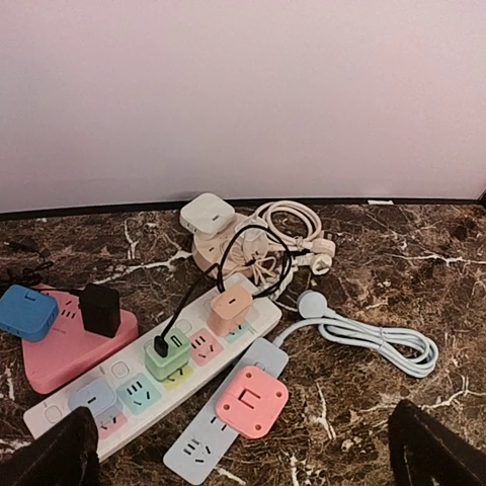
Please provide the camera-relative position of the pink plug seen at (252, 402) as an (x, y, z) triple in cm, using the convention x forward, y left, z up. (30.9, -1.5, -15.2)
